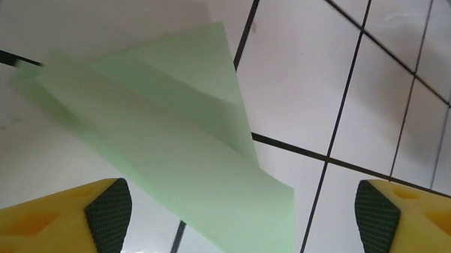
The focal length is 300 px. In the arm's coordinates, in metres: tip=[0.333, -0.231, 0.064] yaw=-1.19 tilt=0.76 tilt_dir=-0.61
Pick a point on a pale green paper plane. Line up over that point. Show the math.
Pale green paper plane: at (172, 128)
Going straight down, the gripper lands at: (168, 151)
Offset right in the picture: about 0.002 m
Offset up in the picture: about 0.011 m
Picture right, in the arm's axes = (cos(yaw), sin(yaw)) = (cos(-1.19), sin(-1.19)) = (0.372, -0.928)
Picture up, in the arm's axes = (-sin(yaw), cos(yaw)) = (0.928, 0.372)
Move = offset right * picture right + offset up * picture up = 0.002 * (0.372, -0.928) + 0.011 * (0.928, 0.372) = (0.011, 0.002) m
New position = tip + move = (0.333, -0.231) + (0.011, 0.002) = (0.344, -0.229) m
Length of the move = sqrt(0.011^2 + 0.002^2) = 0.011 m
Lined up before moving (within 0.02 m)? 0.011 < 0.02, so yes
